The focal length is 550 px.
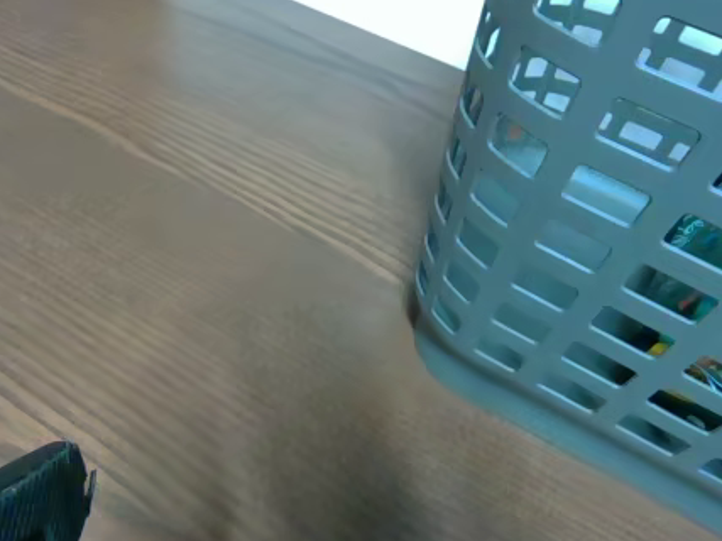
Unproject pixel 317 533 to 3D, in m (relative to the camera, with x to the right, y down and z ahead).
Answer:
(-0.018, 0.106, 0.219)

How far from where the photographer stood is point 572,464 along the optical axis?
272mm

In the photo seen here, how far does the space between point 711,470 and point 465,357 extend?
0.117 m

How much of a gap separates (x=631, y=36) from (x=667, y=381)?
13.6 centimetres

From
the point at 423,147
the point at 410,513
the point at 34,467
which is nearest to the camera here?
the point at 34,467

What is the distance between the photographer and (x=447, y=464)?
255 mm

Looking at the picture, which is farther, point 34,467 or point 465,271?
point 465,271

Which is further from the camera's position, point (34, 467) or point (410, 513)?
point (410, 513)

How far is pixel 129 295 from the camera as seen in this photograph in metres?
0.280

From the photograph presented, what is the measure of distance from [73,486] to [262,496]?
0.477ft

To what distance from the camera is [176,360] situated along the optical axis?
25.9cm

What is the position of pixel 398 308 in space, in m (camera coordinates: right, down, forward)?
(0.021, 0.022, 0.319)

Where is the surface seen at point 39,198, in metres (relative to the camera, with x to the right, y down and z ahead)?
(-0.186, -0.042, 0.313)

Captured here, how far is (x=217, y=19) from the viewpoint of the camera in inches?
21.15

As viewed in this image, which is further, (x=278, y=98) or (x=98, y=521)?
(x=278, y=98)

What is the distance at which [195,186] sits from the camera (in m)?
0.352

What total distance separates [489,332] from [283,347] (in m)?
0.103

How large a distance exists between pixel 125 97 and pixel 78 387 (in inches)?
9.92

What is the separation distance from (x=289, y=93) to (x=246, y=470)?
1.098ft

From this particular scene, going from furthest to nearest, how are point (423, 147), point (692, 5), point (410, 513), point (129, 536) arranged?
point (423, 147) > point (410, 513) > point (129, 536) > point (692, 5)

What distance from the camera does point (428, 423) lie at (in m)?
0.269

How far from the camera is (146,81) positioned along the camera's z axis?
1.401ft

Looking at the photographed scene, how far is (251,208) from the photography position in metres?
0.350
